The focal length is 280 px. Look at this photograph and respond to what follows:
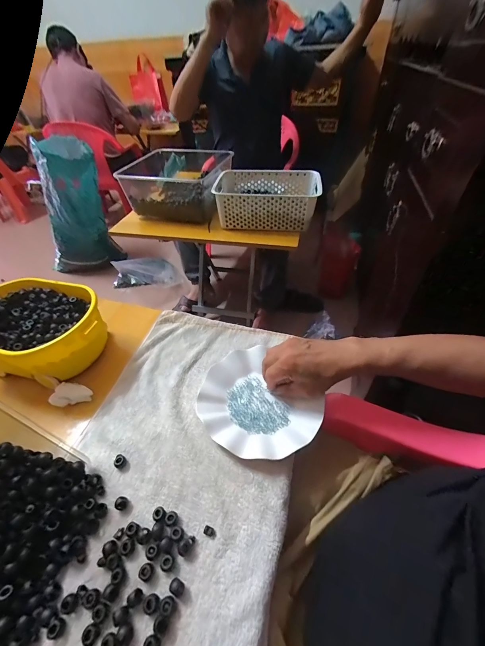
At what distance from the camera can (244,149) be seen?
1478mm

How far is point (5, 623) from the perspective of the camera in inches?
10.45

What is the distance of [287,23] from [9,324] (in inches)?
70.49

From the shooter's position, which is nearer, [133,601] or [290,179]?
[133,601]

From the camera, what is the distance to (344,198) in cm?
139.0

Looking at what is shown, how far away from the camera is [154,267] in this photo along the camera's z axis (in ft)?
4.653

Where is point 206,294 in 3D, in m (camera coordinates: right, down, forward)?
(-0.178, -0.139, 1.373)

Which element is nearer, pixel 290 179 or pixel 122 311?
pixel 122 311

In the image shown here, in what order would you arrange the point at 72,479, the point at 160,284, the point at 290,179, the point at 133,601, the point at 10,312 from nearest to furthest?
the point at 133,601
the point at 72,479
the point at 10,312
the point at 290,179
the point at 160,284

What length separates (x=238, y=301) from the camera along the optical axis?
1.407m

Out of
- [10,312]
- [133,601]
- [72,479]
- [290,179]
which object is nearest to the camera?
[133,601]

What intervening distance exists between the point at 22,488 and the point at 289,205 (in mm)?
784

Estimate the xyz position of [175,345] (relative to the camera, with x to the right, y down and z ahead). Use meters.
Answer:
(-0.126, 0.042, 0.529)

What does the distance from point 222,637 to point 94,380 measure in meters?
0.387

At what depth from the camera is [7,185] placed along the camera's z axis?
6.494 feet

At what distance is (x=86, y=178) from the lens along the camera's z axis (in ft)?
4.479

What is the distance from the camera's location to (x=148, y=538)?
316 mm

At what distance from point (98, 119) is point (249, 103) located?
957 millimetres

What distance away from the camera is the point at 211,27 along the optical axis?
0.935 m

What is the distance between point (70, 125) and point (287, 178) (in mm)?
1374

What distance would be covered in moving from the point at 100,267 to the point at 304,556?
1674mm

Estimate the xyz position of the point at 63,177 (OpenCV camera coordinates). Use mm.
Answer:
(-823, -671, 1292)
